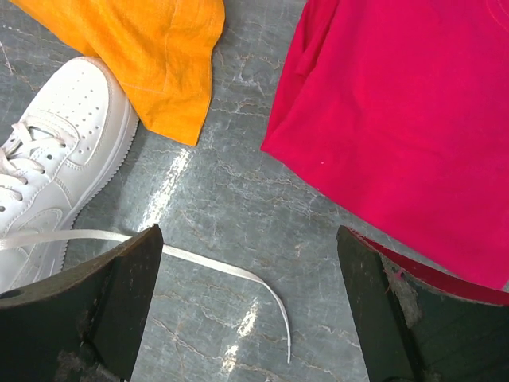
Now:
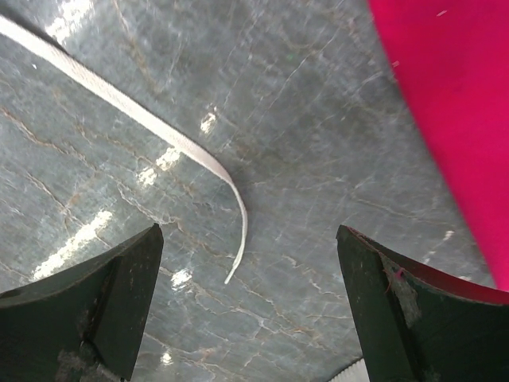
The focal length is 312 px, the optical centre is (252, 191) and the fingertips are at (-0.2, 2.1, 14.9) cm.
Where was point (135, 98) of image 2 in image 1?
[200, 254]
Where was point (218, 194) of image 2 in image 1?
[260, 294]
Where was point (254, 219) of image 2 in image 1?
[287, 304]
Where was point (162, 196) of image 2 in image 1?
[228, 307]
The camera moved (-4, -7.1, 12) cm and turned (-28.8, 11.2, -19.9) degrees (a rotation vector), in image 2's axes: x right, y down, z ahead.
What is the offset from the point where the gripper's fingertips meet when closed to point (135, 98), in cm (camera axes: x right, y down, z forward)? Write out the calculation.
Match in image 1: (200, 254)
Lens distortion: small
Without the rotation = (200, 254) rotated by (28.8, -11.2, 19.9) degrees = (139, 59)
Disparity in y = 59 − 98 = -39 px
Pixels from centre = 59 − 191 = -132 px
Depth = (focal length × move down − pixels from centre × move ahead) / disparity = (312 × (-7.1) − (-132) × 12) / (-39) = (-2215.2 − (-1584)) / (-39) = -631.2 / (-39) = 16.2 cm
Right of the camera = (x − centre x) × depth / focal length = (135 − 252) × 16.2 / 312 = -6.1 cm
Down from the camera = (y − centre y) × depth / focal length = (98 − 191) × 16.2 / 312 = -4.8 cm
Offset = (right, down, depth) − fingertips = (-6.1, -4.8, 16.2) − (-0.2, 2.1, 14.9) = (-5.9, -6.9, 1.3) cm
If I closed now, would that point be between the fingertips? no
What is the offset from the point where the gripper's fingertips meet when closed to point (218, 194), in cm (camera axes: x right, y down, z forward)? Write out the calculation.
Match in image 1: (260, 294)
Lens distortion: small
Without the rotation = (260, 294) rotated by (28.8, -11.2, 19.9) degrees = (191, 122)
Disparity in y = 122 − 194 = -72 px
Pixels from centre = 122 − 191 = -69 px
Depth = (focal length × move down − pixels from centre × move ahead) / disparity = (312 × (-7.1) − (-69) × 12) / (-72) = (-2215.2 − (-828)) / (-72) = -1387.2 / (-72) = 19.3 cm
Right of the camera = (x − centre x) × depth / focal length = (218 − 252) × 19.3 / 312 = -2.1 cm
Down from the camera = (y − centre y) × depth / focal length = (194 − 191) × 19.3 / 312 = 0.2 cm
Offset = (right, down, depth) − fingertips = (-2.1, 0.2, 19.3) − (-0.2, 2.1, 14.9) = (-1.9, -1.9, 4.4) cm
If I closed now, would that point be between the fingertips? no
